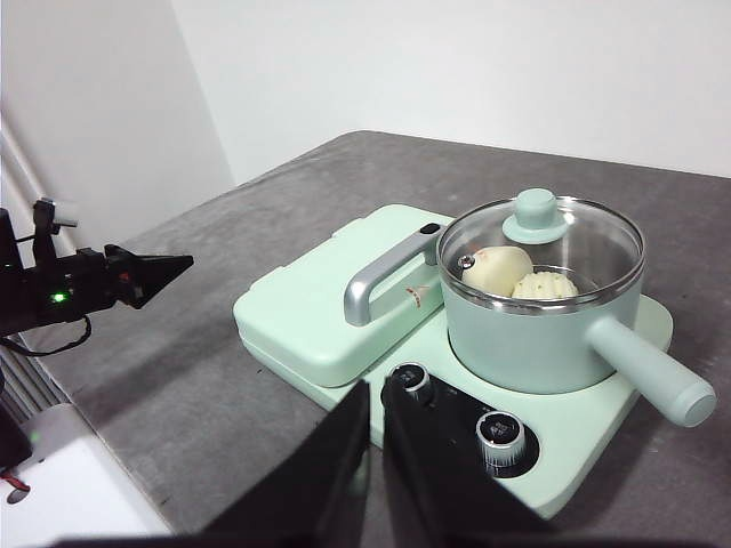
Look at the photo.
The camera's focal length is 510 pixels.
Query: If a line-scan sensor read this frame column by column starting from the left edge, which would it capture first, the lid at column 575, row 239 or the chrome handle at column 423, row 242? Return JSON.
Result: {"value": "the chrome handle"}
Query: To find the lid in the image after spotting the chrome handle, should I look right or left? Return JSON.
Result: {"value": "right"}
